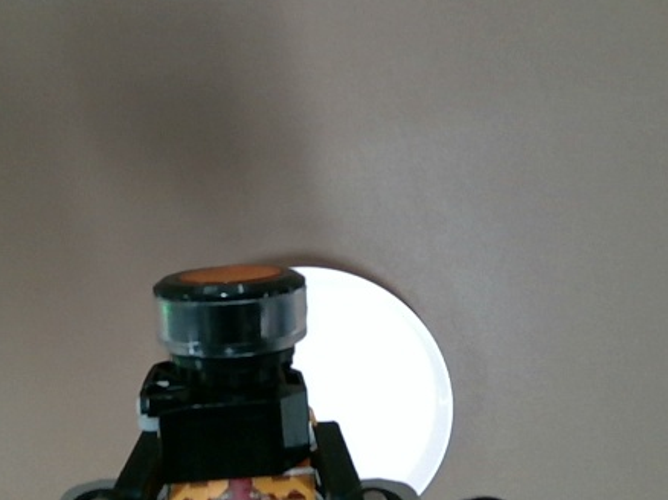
- How distant is the plate at pixel (401, 378) from the switch at pixel (232, 357) (inches)? No need to be exact. Leave out the unit.
= 11
- The switch at pixel (232, 357) closer than 8 inches to the lens? Write 1 for yes and 0 for no.
= 1
- 31 inches — is the plate at pixel (401, 378) closer than that to the camera? Write 1 for yes and 0 for no.
= 1
